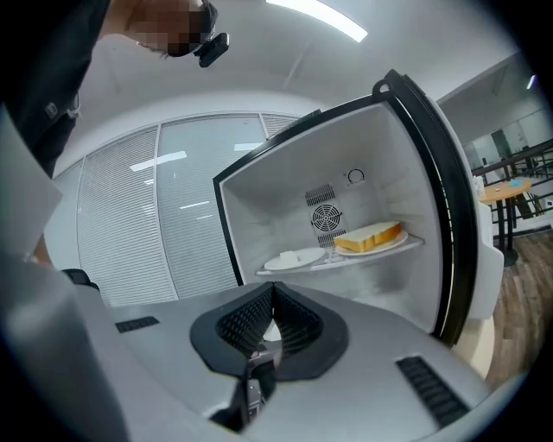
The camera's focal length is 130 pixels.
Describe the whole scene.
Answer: A small open fridge with a white interior holds two plates on a shelf, one with slices of bread and the other with a small white item. A dark gripper is in the foreground, and a person in dark clothing with a blurred face is at the upper left. Behind them are glass panels with blinds, and a room with a wooden floor and a round table is visible on the right.
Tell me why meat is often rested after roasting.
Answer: To let the juices redistribute
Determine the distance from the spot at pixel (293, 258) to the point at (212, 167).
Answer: 44.0 inches
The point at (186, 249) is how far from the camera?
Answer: 34.7 inches
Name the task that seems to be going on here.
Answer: Handling food in a small fridge
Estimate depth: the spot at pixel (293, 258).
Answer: 11.8 inches
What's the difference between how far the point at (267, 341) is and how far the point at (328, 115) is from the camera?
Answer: 3.5 inches
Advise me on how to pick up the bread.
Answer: Grip it gently by its sides so that the soft slices don't get squashed.
